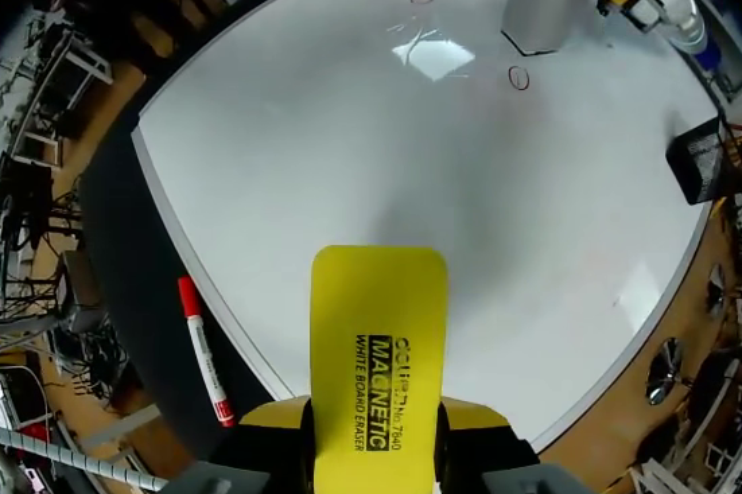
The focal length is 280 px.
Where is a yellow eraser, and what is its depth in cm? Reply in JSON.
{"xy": [377, 298], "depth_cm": 9.1}
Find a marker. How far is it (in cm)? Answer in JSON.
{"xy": [225, 416], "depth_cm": 21.4}
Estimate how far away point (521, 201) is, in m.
0.19
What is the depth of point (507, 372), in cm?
19.5
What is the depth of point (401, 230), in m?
0.20
